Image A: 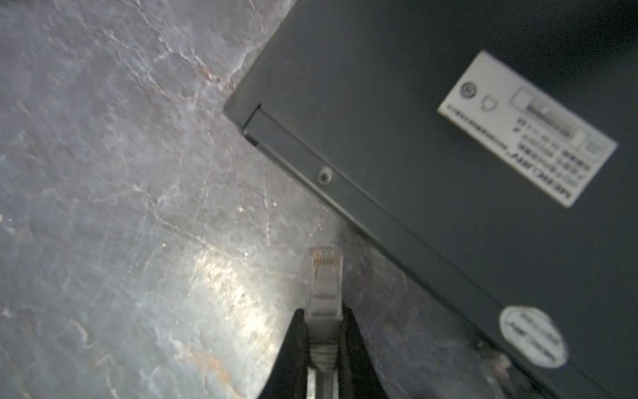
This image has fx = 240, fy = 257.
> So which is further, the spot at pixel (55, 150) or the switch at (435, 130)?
the spot at pixel (55, 150)
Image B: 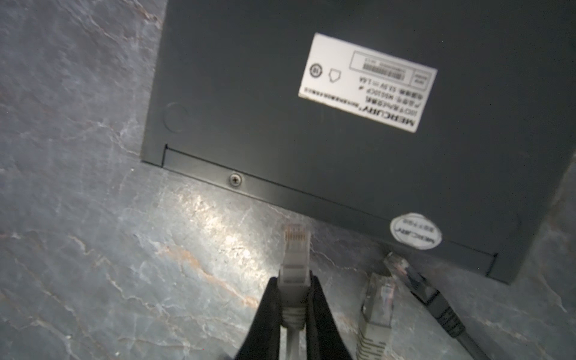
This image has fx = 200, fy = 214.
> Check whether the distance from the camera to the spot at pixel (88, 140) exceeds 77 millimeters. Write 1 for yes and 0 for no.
1
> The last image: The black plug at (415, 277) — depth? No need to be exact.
about 97 millimeters
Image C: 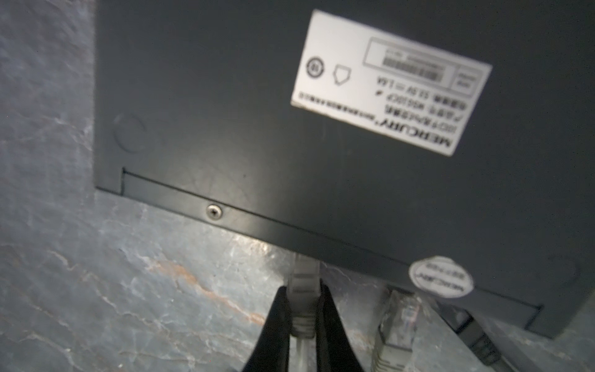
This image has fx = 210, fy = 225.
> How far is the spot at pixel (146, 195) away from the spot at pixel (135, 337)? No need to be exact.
about 104 millimeters
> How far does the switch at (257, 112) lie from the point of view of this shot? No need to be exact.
about 60 millimeters
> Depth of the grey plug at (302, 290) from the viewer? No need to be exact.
about 83 millimeters
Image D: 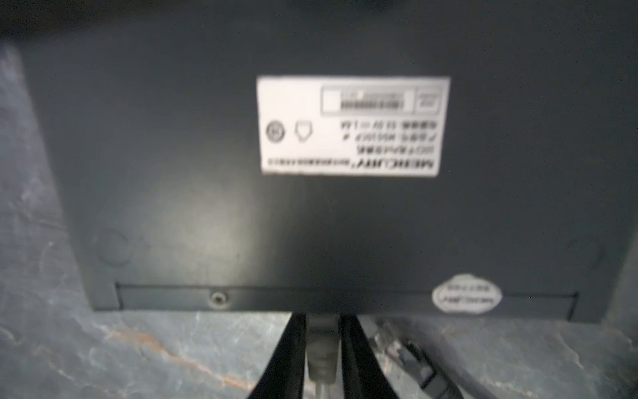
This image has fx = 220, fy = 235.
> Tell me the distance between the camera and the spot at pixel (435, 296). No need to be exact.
about 66 millimeters
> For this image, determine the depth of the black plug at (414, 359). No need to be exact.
about 96 millimeters
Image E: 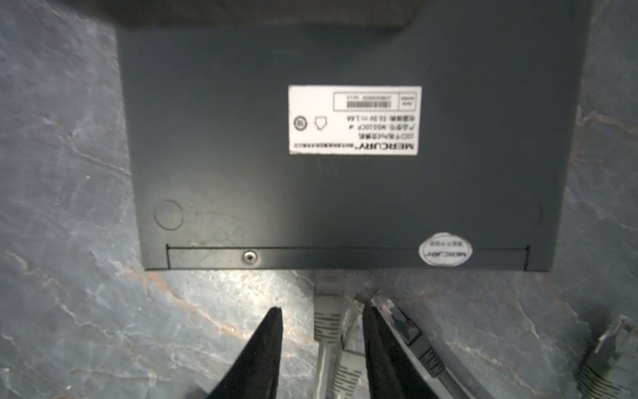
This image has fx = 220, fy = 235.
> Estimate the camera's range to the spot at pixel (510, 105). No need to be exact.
about 78 millimeters
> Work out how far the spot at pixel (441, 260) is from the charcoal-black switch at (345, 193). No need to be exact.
about 44 millimeters
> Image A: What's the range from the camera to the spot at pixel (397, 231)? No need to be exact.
about 77 millimeters
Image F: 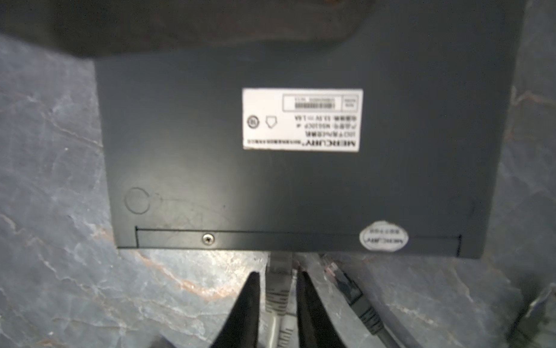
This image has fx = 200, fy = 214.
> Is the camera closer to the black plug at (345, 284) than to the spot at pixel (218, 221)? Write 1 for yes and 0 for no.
0
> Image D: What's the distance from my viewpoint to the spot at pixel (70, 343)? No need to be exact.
about 107 millimeters
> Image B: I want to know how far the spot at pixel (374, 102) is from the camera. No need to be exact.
about 80 millimeters
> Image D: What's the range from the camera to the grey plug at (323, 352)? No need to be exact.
about 84 millimeters
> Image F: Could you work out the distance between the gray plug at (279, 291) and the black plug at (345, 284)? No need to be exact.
about 41 millimeters
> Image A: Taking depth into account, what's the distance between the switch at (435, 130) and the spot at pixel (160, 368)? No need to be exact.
about 147 millimeters
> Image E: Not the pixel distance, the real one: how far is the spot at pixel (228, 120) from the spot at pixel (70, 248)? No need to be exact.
about 110 millimeters
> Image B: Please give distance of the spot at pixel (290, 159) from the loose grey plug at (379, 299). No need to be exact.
about 81 millimeters
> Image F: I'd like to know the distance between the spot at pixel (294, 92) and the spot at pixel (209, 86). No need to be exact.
about 33 millimeters
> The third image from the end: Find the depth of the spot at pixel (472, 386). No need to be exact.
about 106 millimeters
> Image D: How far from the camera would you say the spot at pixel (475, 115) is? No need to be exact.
about 55 millimeters
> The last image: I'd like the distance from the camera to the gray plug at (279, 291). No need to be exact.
about 98 millimeters
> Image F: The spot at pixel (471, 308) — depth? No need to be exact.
about 119 millimeters
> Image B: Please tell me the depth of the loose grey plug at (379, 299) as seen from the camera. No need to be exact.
about 102 millimeters
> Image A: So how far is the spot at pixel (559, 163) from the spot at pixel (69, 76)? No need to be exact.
about 208 millimeters
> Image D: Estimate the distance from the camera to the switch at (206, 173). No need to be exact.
about 59 millimeters
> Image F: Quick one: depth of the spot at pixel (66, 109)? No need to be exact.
about 105 millimeters
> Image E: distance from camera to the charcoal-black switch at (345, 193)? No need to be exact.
about 83 millimeters
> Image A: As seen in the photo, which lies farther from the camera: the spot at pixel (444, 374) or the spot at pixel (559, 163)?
the spot at pixel (444, 374)
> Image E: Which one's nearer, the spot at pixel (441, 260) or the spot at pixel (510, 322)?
the spot at pixel (441, 260)
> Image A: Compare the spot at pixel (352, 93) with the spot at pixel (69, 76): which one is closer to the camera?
the spot at pixel (352, 93)
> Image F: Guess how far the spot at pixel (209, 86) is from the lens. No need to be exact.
about 78 millimeters
